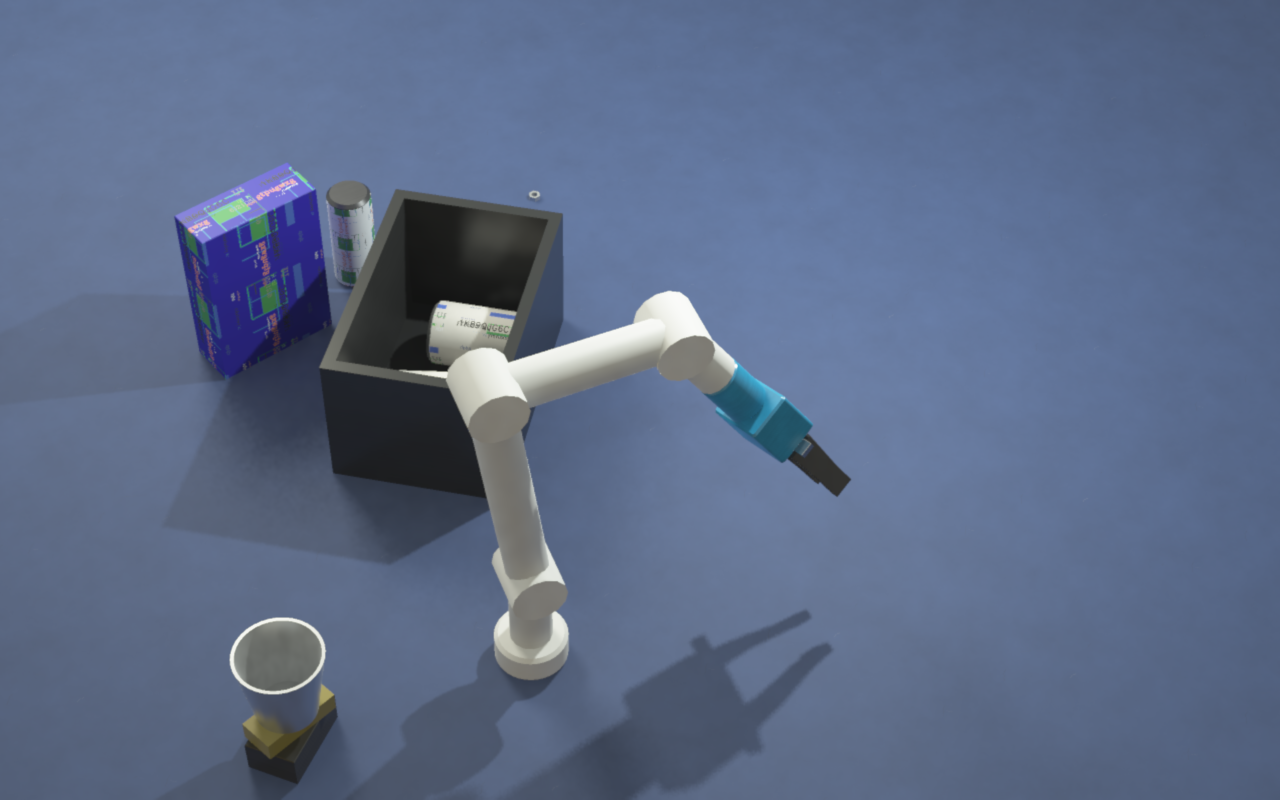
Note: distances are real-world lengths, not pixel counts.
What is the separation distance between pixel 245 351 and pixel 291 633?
0.512m

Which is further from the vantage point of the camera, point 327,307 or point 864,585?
point 327,307

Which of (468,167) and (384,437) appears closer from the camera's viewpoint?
(384,437)

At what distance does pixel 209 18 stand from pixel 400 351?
28.95 inches

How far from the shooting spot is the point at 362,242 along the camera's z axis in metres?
2.488

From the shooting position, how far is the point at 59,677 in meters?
2.128

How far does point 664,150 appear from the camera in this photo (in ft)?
8.977

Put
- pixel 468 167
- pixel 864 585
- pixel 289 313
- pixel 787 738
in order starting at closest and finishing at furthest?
1. pixel 787 738
2. pixel 864 585
3. pixel 289 313
4. pixel 468 167

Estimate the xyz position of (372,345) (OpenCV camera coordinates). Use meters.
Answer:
(-0.306, -0.062, 2.361)

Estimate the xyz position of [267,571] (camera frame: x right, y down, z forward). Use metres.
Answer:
(-0.403, 0.185, 2.230)

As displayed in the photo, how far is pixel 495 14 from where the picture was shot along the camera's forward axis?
9.635 ft

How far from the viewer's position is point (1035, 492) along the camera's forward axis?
2.333 metres

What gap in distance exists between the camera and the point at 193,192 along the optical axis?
2.657m

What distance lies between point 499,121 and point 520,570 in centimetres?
92.2

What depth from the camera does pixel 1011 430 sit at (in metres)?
2.399

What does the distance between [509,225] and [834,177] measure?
0.517m

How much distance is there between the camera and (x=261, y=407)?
94.40 inches
